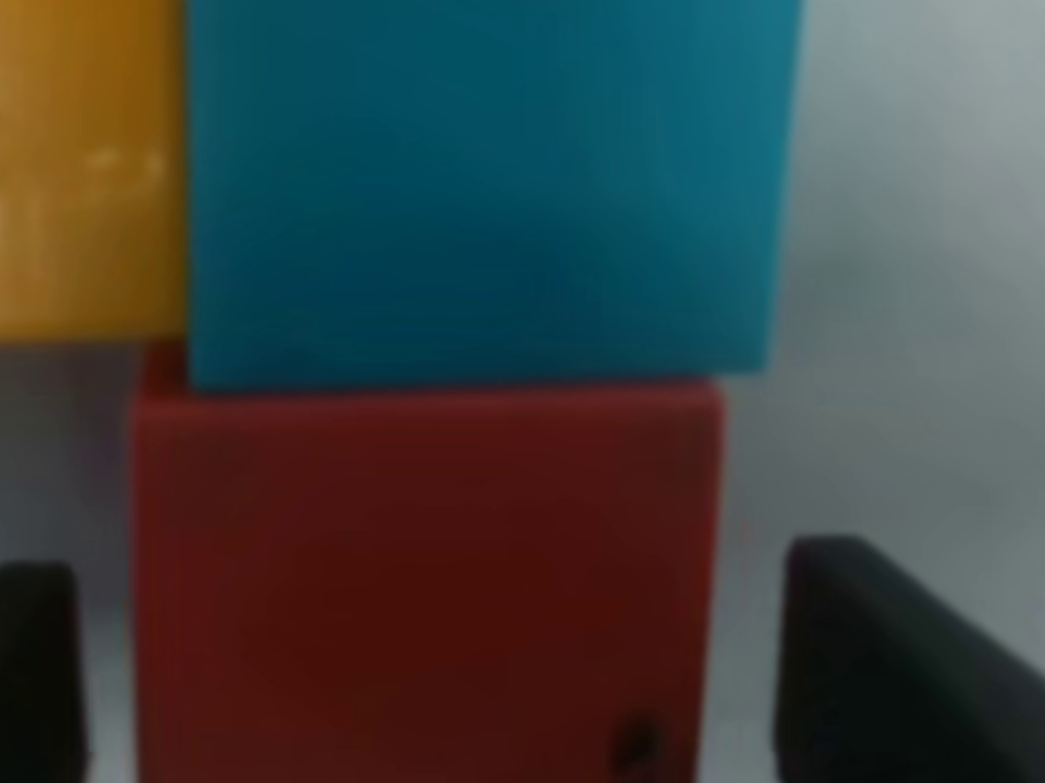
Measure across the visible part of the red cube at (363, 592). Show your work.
True size ≈ 4.0 cm
Edges: (135, 592), (709, 592)
Size in the image = 709 - 135 = 574 px
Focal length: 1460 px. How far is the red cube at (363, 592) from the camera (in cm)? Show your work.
Depth = focal length * true size / size in the image = 1460 * 4.0 / 574 = 10.2 cm
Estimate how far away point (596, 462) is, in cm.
10.1
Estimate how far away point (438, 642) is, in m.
0.103
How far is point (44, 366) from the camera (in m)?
0.131
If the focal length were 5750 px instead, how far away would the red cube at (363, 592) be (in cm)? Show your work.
Depth = focal length * true size / size in the image = 5750 * 4.0 / 574 = 40.1 cm
